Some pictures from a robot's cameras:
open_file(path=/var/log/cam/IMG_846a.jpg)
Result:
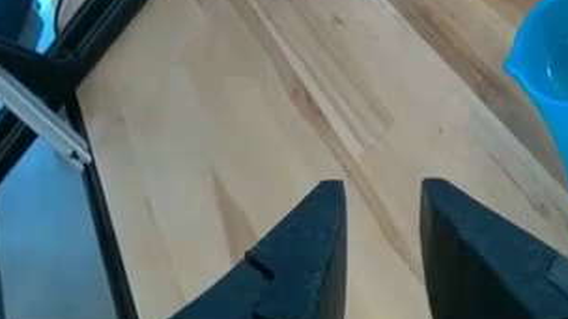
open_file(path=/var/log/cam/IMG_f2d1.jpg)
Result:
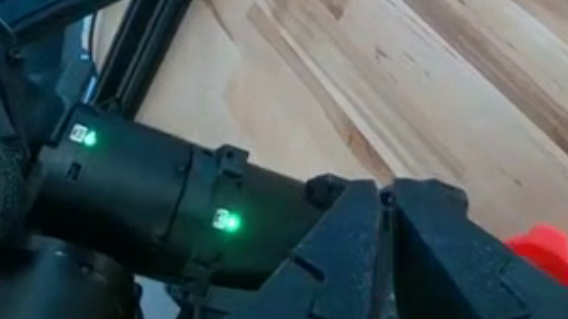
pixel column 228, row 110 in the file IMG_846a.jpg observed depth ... 50.8 centimeters
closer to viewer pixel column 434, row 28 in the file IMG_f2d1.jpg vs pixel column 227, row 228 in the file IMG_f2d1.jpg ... pixel column 227, row 228 in the file IMG_f2d1.jpg
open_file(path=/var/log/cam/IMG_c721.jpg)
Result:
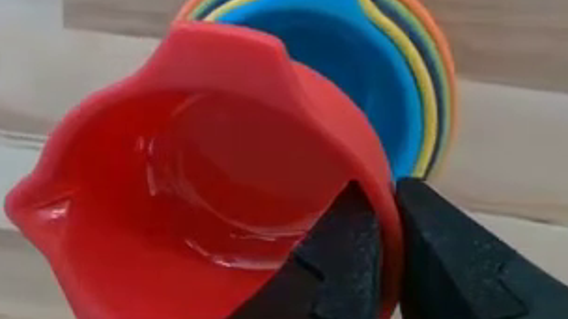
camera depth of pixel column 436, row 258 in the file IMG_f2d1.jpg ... 7.6 centimeters
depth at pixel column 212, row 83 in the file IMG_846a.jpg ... 53.4 centimeters
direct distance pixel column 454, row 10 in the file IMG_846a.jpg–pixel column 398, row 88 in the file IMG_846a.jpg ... 6.3 centimeters
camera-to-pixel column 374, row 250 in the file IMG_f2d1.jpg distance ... 7.7 centimeters
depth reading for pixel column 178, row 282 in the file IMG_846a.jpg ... 49.2 centimeters
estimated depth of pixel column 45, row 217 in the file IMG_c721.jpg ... 11.6 centimeters
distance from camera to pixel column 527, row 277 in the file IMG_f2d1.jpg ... 6.9 centimeters
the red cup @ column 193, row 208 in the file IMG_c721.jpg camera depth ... 13.1 centimeters
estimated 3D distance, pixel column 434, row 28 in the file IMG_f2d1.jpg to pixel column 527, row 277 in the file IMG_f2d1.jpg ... 33.0 centimeters
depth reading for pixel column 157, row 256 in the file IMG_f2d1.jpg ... 23.3 centimeters
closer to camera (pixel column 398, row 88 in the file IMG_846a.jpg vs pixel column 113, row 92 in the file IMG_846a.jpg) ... pixel column 398, row 88 in the file IMG_846a.jpg
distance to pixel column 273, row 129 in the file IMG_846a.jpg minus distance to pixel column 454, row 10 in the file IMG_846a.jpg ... 8.3 centimeters
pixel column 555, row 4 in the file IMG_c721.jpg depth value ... 20.2 centimeters
